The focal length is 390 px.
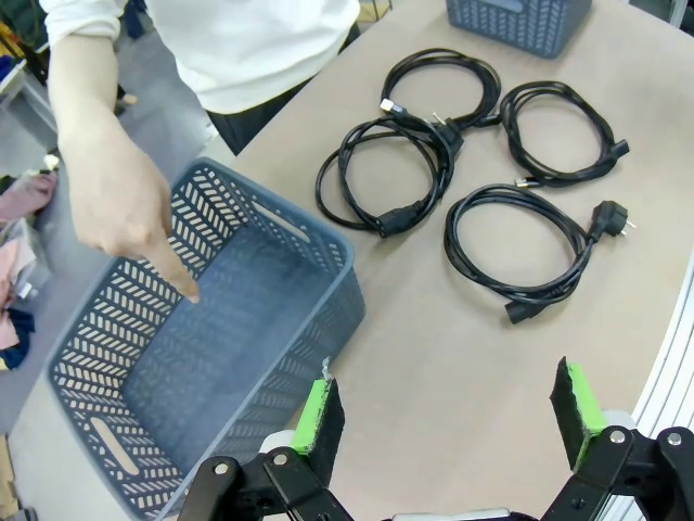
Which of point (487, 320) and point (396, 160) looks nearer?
point (487, 320)

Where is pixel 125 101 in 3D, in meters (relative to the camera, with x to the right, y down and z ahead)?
(-1.608, -1.193, 2.345)

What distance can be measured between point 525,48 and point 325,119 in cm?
34.4

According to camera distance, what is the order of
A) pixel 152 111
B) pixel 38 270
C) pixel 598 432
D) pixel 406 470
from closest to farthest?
pixel 598 432 < pixel 406 470 < pixel 38 270 < pixel 152 111

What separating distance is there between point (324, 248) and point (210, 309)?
0.186 m

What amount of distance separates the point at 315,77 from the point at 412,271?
0.372m

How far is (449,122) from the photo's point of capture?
0.443m

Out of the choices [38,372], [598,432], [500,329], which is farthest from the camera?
[38,372]

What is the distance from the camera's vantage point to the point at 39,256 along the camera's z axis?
181.1 centimetres

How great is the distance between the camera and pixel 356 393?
1.245 feet

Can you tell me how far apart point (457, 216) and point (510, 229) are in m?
0.063

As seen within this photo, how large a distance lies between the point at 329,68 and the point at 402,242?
13.57 inches

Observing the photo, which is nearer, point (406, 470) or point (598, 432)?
point (598, 432)

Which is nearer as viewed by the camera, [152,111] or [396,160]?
[396,160]

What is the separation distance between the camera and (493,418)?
34.1cm

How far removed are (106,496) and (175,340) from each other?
9.59 inches

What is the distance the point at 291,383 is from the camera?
0.326m

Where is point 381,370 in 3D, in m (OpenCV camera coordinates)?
(0.033, 0.104, 0.384)

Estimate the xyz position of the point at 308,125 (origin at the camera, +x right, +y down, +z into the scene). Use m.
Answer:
(-0.057, -0.204, 0.540)

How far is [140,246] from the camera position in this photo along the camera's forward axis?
271mm

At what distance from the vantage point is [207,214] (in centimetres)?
43.3

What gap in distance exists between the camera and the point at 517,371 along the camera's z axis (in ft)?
1.158

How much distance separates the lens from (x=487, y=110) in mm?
473
